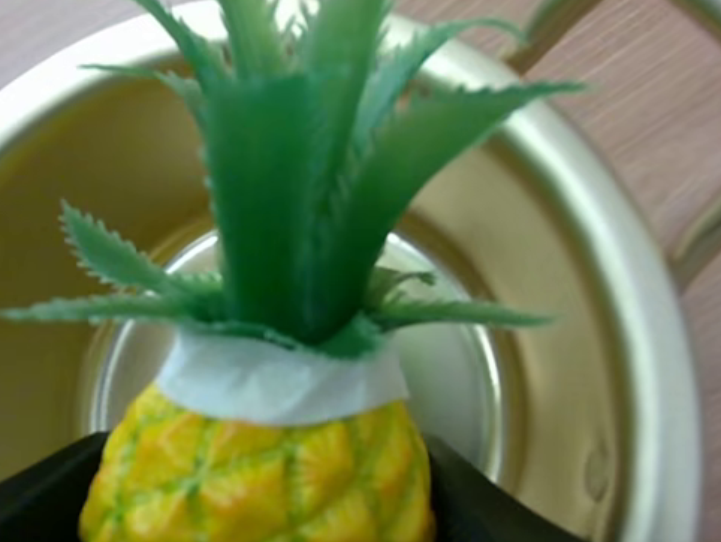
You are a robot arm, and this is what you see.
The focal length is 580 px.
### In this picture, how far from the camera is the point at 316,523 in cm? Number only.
7.2

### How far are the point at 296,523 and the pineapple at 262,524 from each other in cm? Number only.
0.4

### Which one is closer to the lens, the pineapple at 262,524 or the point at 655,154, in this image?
pineapple at 262,524

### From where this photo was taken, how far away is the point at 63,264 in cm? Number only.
15.5

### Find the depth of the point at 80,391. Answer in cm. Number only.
17.1

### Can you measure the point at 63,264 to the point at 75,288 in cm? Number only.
0.9

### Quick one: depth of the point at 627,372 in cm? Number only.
9.0

